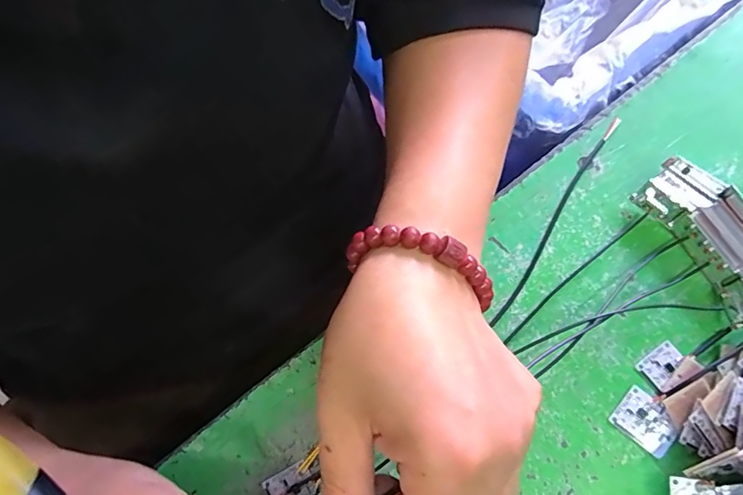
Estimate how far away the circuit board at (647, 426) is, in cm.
25.4
